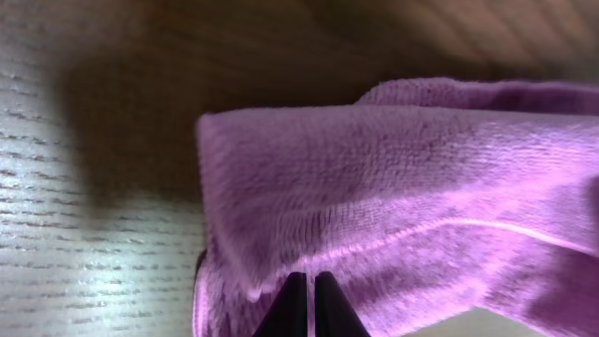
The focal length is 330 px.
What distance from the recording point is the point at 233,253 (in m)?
0.091

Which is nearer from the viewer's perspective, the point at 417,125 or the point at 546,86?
the point at 417,125

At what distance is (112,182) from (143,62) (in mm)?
31

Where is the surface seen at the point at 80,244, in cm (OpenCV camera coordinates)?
(-5.8, 2.0, 8.7)

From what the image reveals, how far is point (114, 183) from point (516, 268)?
168 millimetres

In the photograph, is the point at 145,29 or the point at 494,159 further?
the point at 494,159

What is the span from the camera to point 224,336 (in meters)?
0.099

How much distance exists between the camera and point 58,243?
8.4cm

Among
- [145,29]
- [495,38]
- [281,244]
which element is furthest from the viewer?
[495,38]

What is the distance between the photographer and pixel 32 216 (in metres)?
0.079

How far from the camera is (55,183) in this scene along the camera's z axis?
0.079m

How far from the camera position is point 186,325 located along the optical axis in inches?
4.39

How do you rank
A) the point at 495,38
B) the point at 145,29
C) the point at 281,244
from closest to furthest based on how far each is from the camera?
the point at 145,29, the point at 281,244, the point at 495,38

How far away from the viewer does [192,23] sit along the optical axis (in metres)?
0.078

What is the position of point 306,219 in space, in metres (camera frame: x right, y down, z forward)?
(0.002, 0.015, 0.096)

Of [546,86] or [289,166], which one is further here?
[546,86]

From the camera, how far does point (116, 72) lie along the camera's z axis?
7.6 centimetres

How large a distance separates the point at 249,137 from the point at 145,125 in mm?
26

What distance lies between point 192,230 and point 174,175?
19 millimetres

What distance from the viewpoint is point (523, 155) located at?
0.361ft

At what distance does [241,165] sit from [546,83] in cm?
13.4

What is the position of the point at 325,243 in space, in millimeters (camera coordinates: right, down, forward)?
(8, 23, 101)
